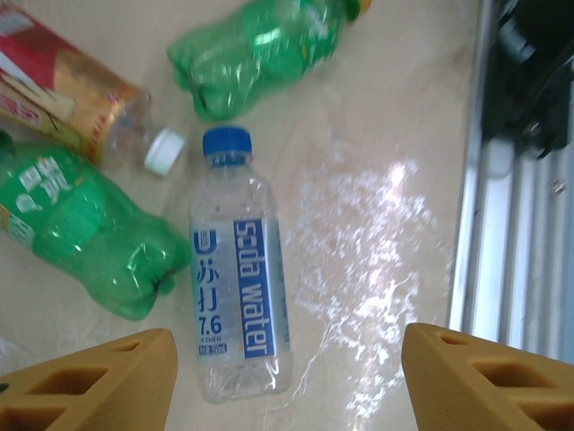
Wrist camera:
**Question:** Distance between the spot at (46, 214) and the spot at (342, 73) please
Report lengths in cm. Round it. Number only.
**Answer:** 23

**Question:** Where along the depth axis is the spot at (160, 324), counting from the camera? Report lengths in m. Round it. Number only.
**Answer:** 0.24

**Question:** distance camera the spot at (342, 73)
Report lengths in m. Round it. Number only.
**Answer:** 0.28

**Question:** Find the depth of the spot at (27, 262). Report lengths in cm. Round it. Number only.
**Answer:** 24

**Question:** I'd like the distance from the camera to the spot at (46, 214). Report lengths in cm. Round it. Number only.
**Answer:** 19

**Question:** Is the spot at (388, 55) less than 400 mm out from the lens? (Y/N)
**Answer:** Y

